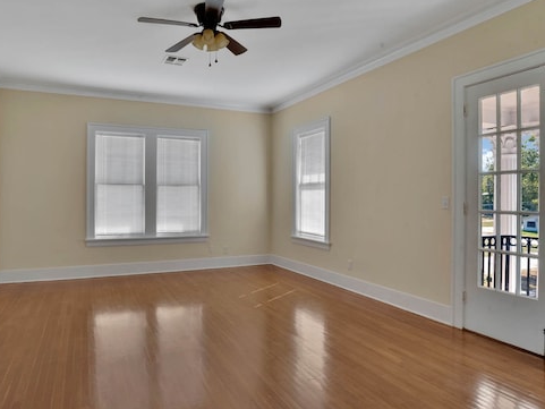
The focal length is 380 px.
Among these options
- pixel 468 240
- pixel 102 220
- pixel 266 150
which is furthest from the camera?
pixel 266 150

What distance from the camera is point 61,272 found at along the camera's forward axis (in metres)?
5.68

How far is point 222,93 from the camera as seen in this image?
6.31 m

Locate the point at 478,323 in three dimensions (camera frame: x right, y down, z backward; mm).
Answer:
(1914, 1112, -3751)

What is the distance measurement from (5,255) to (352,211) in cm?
514

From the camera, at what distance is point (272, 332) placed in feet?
12.0

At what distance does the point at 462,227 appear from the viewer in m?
3.89

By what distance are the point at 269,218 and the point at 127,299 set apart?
11.2 feet

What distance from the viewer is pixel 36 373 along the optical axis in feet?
8.72

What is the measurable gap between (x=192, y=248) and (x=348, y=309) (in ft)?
10.7

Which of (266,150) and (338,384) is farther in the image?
(266,150)

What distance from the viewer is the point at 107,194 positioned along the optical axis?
19.8ft

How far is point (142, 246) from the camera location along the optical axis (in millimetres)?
6284

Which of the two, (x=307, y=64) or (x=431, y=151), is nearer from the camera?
(x=431, y=151)

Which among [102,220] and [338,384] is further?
[102,220]

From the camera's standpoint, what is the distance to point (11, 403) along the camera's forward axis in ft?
7.38

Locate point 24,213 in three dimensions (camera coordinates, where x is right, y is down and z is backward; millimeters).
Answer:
(-3790, 139, -5467)

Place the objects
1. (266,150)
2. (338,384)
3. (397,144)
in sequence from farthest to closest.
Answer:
(266,150) > (397,144) > (338,384)

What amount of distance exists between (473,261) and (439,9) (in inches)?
93.8

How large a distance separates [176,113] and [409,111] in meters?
3.93

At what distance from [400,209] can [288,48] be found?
2.30 metres

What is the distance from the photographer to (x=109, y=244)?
19.7ft

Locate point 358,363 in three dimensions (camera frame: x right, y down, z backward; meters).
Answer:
(0.66, 1.24, -3.04)
